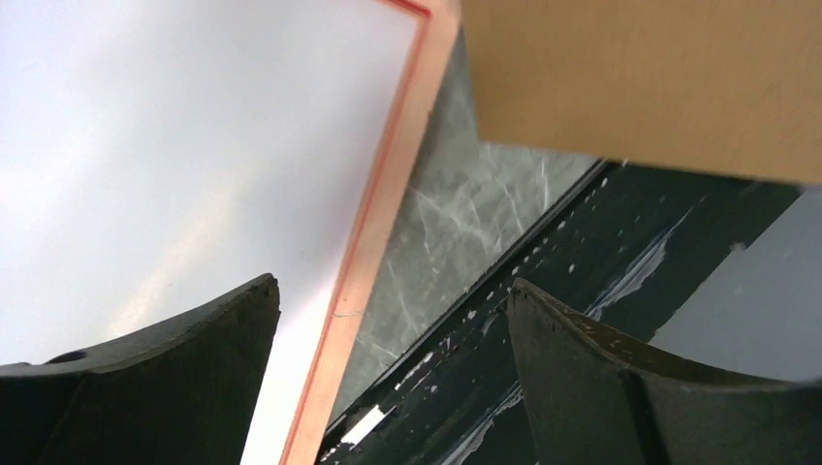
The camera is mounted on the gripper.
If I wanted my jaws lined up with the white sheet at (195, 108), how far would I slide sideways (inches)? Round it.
4 inches left

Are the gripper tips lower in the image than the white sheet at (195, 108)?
yes

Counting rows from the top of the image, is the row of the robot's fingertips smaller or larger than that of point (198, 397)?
smaller

